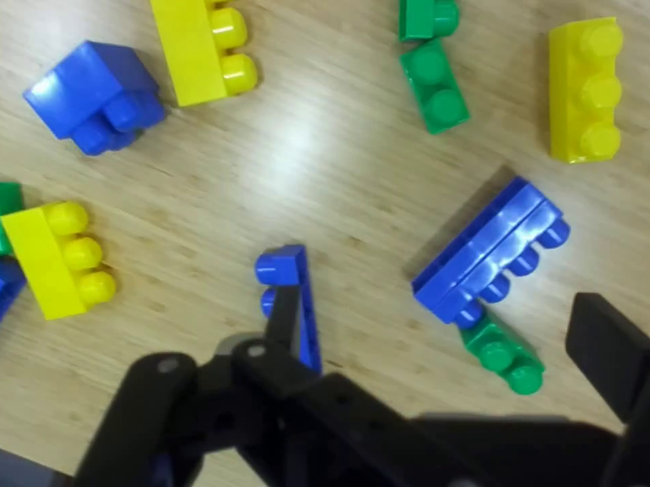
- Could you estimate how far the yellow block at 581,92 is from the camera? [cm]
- approx. 32.8cm
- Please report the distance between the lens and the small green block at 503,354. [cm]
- approx. 38.2cm
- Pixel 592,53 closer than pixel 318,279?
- yes
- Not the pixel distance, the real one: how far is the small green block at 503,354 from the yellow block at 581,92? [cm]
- approx. 20.0cm
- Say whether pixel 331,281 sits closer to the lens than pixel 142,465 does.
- no
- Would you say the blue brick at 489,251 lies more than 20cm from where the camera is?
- yes
